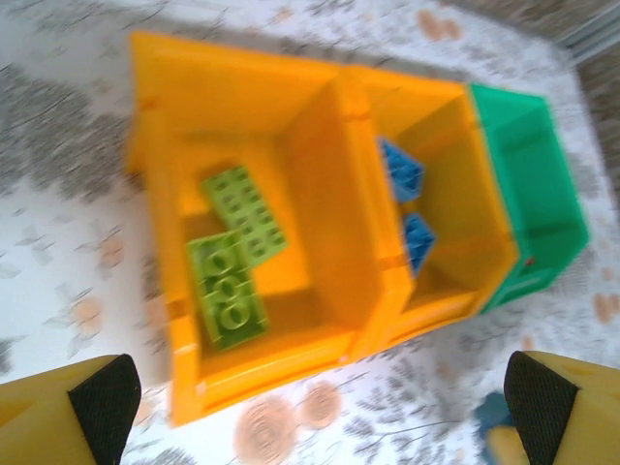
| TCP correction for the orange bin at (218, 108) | 2 inches left and 2 inches up |
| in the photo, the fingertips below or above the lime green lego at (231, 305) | below |
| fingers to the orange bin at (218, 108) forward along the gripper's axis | 7 inches |
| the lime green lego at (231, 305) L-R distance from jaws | 2 inches left |
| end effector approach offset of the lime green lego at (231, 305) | 4 inches |
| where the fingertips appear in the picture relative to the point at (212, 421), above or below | above |
